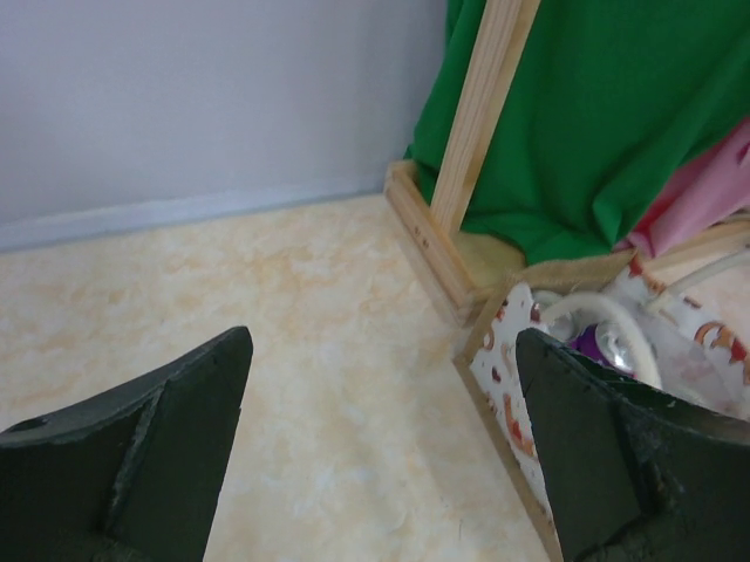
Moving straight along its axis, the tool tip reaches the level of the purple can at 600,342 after thirteen centimetres.
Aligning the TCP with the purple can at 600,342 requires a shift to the right.
